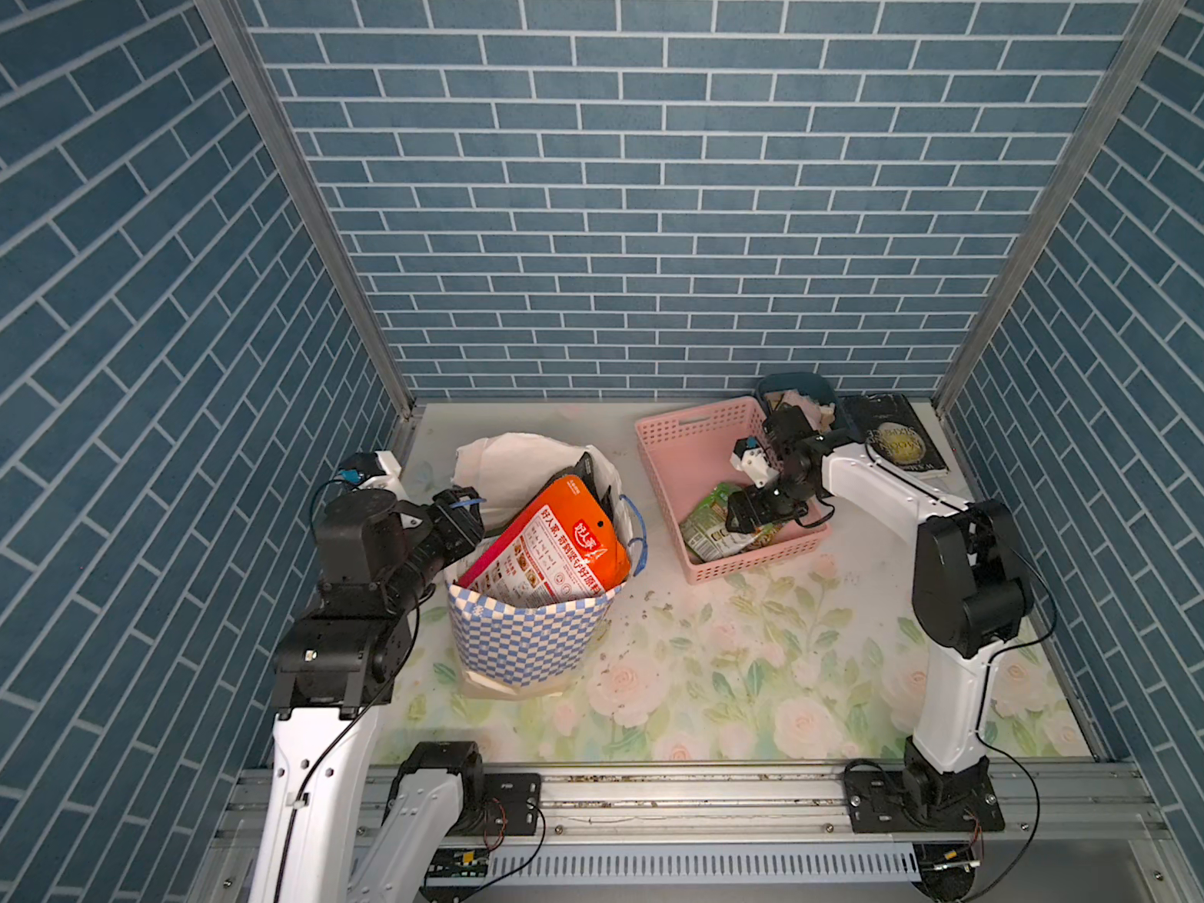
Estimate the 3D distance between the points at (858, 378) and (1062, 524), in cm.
47.3
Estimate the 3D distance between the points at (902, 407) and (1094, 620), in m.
0.520
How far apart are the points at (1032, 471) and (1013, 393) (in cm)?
15.1
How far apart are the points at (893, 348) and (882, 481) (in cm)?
64.1
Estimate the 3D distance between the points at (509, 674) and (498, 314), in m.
0.681
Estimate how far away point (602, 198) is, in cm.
92.9
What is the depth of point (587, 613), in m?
0.671
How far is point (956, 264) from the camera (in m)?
1.027
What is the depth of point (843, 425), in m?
1.140
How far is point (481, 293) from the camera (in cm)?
106.8
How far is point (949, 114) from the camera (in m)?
0.836
